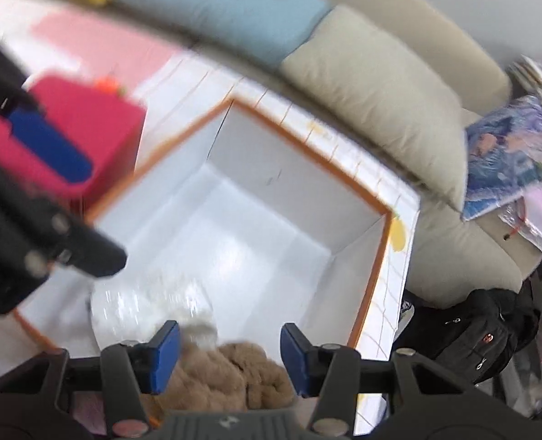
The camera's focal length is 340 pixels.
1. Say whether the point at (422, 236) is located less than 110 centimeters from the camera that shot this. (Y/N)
Y.
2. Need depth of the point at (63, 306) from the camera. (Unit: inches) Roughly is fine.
10 inches from the camera.
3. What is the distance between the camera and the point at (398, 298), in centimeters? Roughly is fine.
It's 48 centimeters away.
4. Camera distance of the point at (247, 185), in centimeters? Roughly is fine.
Looks like 42 centimeters.
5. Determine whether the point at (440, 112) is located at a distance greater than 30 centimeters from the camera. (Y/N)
Y.
